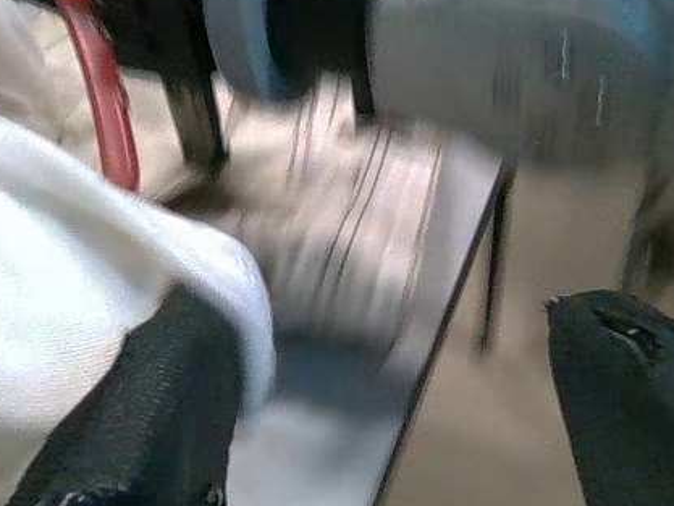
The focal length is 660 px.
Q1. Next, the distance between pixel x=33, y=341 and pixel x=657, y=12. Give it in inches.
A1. Around 4.4 inches.

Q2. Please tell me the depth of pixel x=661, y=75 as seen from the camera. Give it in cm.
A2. Roughly 11.6 centimeters from the viewpoint.

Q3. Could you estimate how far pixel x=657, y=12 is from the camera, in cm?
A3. I'd estimate 11.0 centimeters.

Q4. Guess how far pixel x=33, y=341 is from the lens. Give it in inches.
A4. It's roughly 3.7 inches from the lens.

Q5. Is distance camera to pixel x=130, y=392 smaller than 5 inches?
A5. Yes

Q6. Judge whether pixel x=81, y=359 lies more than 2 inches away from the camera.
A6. Yes

